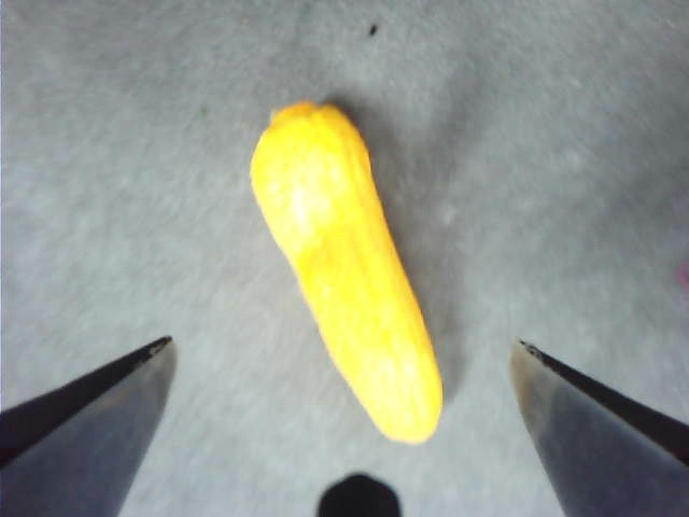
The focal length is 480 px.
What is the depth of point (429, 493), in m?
0.223
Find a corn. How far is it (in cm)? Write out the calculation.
Position in the image: (345, 280)
Opposite edges: (289, 107), (400, 440)
Span in pixels = sqrt((400 - 289)**2 + (440 - 107)**2) = 351 px
Physical span ~ 13.2 cm
Depth = focal length * physical span / span in pixels = 480 * 13.2 / 351 = 18.1 cm
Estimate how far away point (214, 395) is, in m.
0.224
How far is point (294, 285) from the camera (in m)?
0.212
